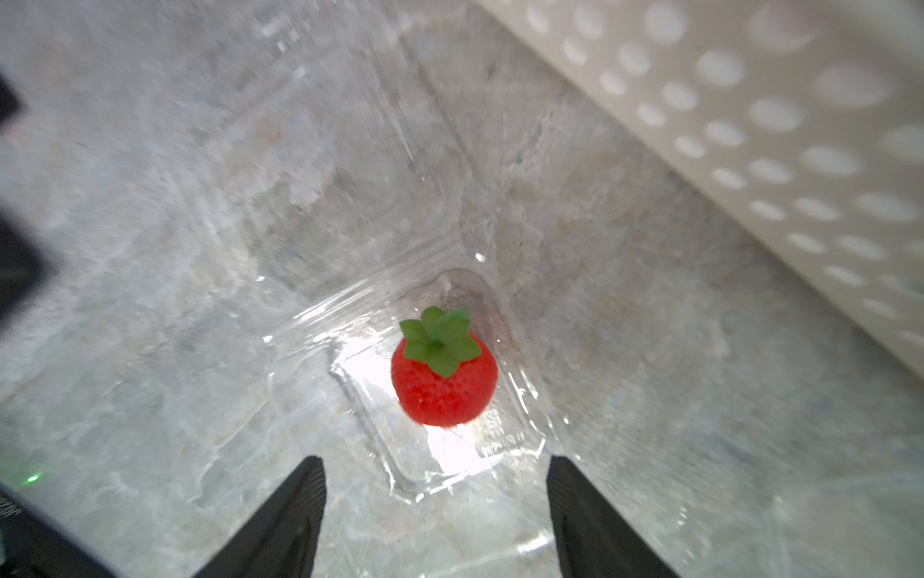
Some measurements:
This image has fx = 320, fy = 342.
- Before approaching the strawberry, how far must I move horizontally and vertically to be lined up, in m?
- 0.000 m right; 0.013 m up
- By how much should the gripper move forward to bring its tips level with the strawberry, in m?
- 0.030 m
